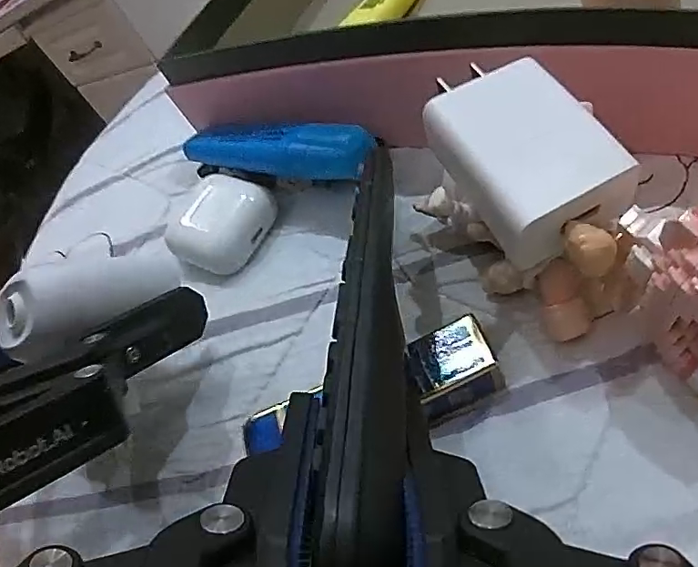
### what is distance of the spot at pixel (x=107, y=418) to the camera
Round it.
Around 0.12 m

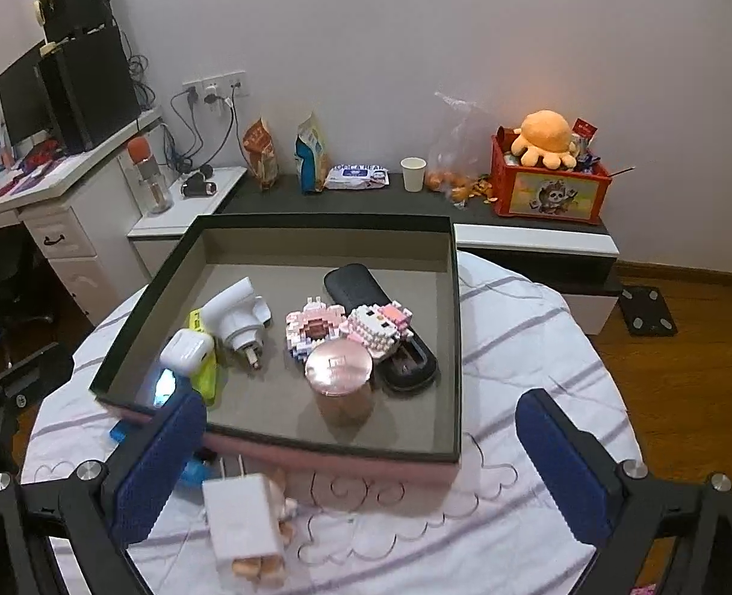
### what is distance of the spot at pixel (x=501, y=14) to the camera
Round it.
Around 0.76 m

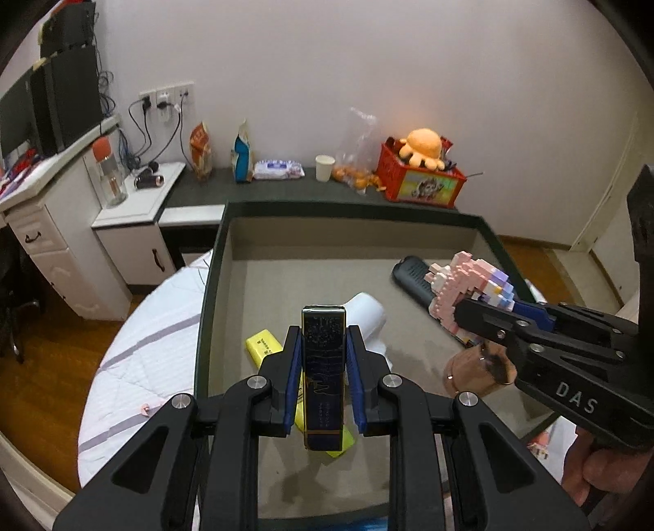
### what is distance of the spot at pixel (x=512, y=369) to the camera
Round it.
Around 0.13 m

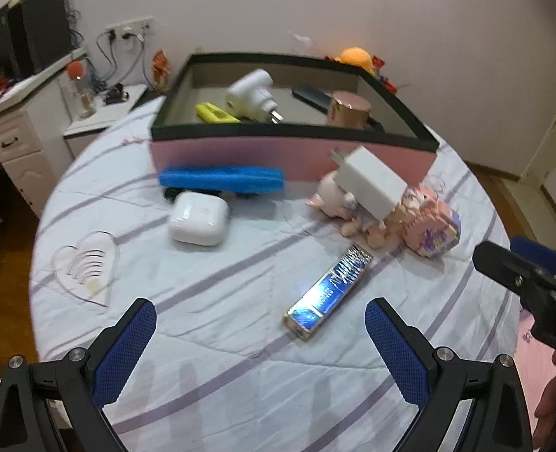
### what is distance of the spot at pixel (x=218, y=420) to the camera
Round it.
Around 0.11 m

